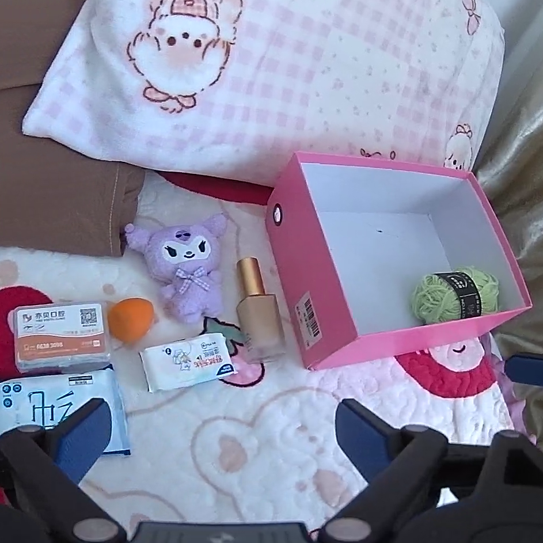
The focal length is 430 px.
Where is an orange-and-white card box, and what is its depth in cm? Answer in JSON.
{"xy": [63, 337], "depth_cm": 36.6}
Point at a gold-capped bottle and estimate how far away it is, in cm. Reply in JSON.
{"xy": [259, 316], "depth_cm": 42.9}
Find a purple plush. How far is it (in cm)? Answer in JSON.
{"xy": [184, 269], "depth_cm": 41.7}
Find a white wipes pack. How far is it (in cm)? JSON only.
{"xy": [187, 364], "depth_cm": 39.7}
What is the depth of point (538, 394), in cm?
67.9
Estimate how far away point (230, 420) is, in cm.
40.0
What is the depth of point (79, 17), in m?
0.327
